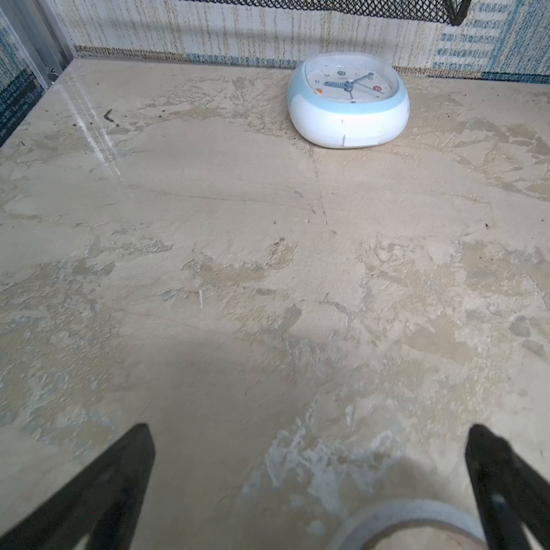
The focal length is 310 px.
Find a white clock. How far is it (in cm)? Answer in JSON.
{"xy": [348, 96], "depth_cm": 25.8}
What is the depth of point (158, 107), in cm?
29.0
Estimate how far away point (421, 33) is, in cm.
34.4
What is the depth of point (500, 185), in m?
0.25
